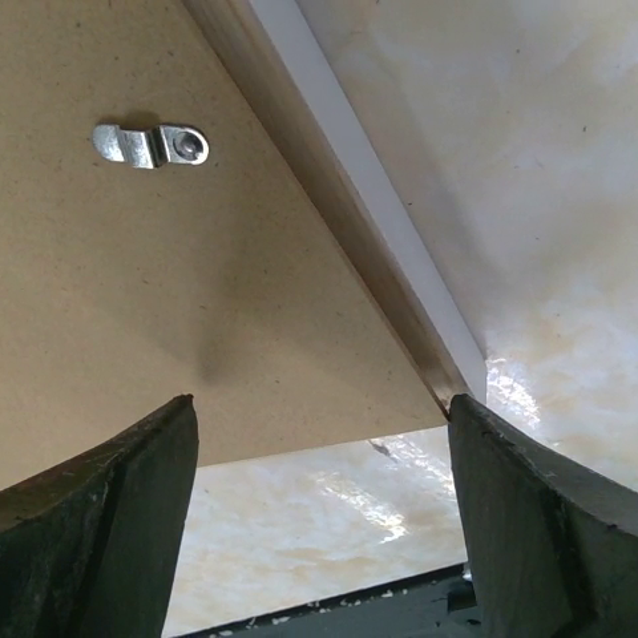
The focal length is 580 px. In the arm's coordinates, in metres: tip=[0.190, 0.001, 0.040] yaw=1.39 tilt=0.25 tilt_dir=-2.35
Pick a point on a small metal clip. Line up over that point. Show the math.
Small metal clip: at (166, 145)
Where the gripper would land: (323, 398)
Offset right in the image ~ -0.028 m
Offset up in the image ~ 0.068 m
Image right, in the arm's axes = (cos(yaw), sin(yaw)) = (cos(1.39), sin(1.39)) = (0.180, 0.984)
Image up, in the arm's axes = (-sin(yaw), cos(yaw)) = (-0.984, 0.180)
Move = offset right * image right + offset up * image up = -0.028 * (0.180, 0.984) + 0.068 * (-0.984, 0.180) = (-0.072, -0.015) m
Goal = tip + move = (0.190, 0.001) + (-0.072, -0.015) = (0.118, -0.014) m
Distance to move = sqrt((-0.072)**2 + (-0.015)**2) = 0.074 m
Lined up before the move (within 0.02 m)? 0.074 >= 0.02, so no
